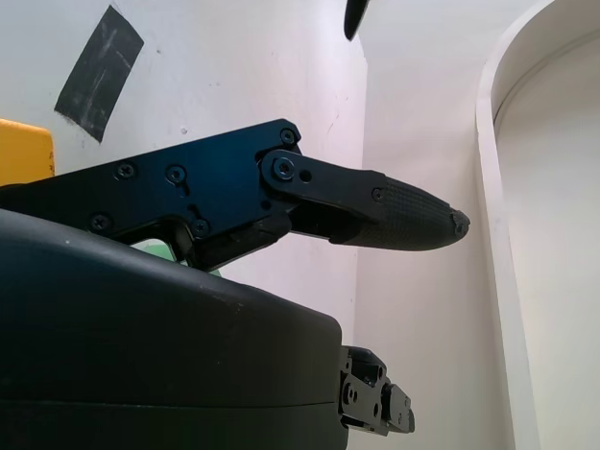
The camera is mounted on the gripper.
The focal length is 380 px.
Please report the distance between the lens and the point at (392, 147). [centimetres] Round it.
85

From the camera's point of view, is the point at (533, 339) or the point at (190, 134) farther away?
point at (533, 339)

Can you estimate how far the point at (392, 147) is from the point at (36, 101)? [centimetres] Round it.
75

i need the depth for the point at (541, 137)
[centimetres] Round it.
79

